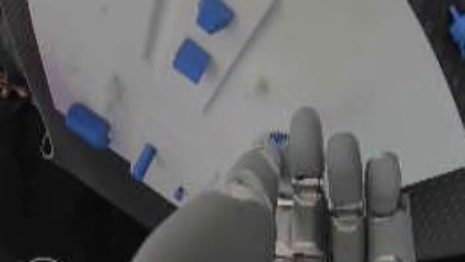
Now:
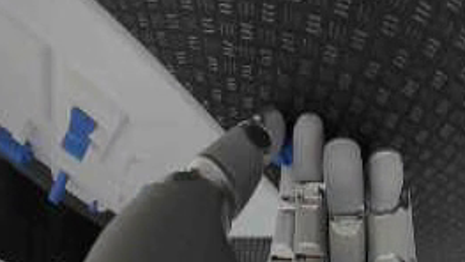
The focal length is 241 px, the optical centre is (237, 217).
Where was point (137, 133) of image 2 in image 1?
[280, 32]
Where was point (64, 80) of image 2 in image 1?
out of view
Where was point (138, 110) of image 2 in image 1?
out of view
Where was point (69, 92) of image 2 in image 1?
out of view
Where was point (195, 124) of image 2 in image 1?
out of view
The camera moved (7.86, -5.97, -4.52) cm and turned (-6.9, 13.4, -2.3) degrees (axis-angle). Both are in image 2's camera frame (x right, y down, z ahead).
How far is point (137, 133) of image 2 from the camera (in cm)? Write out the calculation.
In image 1: (280, 32)
Lens distortion: too large to triangulate
Depth by eye ≈ 17.3 cm
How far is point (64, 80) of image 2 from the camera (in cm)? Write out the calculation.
In image 1: out of view, so can't triangulate
Depth by eye ≈ 13.8 cm
